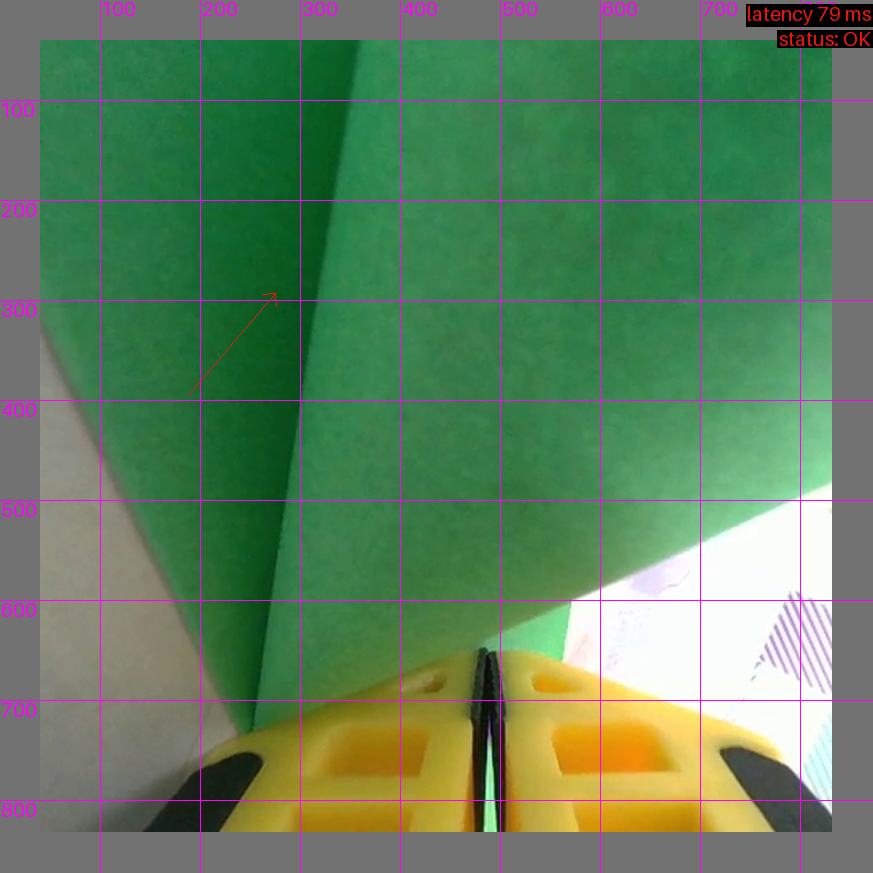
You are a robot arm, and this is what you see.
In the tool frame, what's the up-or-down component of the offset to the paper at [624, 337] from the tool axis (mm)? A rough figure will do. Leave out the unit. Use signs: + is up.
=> 57
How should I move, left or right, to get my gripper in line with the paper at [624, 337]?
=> right
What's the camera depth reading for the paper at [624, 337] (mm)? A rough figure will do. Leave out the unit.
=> 53
